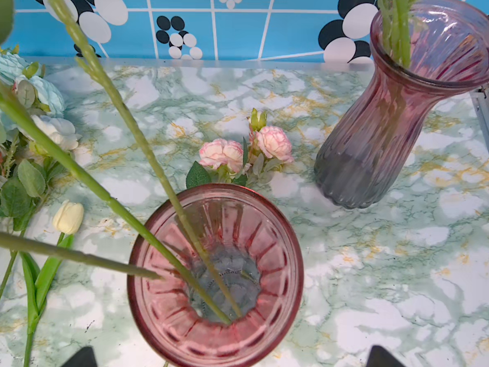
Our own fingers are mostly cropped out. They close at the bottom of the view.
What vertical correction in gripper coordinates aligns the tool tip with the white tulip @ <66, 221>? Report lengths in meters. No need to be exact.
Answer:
0.10m down
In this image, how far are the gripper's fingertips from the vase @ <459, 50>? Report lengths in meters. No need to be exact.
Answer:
0.29m
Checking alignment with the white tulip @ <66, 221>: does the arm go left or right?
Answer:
left
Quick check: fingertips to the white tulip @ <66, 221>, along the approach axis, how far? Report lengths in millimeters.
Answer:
266mm
